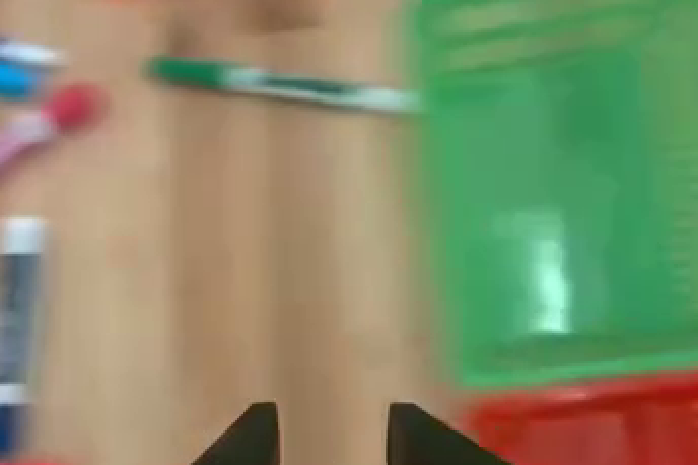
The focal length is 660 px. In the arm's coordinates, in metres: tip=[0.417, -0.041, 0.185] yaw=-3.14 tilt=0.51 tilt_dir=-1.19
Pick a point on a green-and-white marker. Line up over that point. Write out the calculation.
Green-and-white marker: at (201, 74)
Where the gripper would land: (380, 399)
Gap right in the image ≈ -0.085 m
Gap up in the image ≈ 0.157 m
Image right, in the arm's axes = (cos(yaw), sin(yaw)) = (cos(-3.14), sin(-3.14)) = (-1.000, -0.002)
Image up, in the arm's axes = (-sin(yaw), cos(yaw)) = (0.002, -1.000)
Move = gap right × image right + gap up × image up = -0.085 × (-1.000, -0.002) + 0.157 × (0.002, -1.000) = (0.085, -0.157) m
Goal = tip + move = (0.417, -0.041) + (0.085, -0.157) = (0.502, -0.198) m
Length of the move = √(0.085² + (-0.157)²) = 0.179 m
Already lined up (within 0.02 m)? 0.179 ≥ 0.02, so no
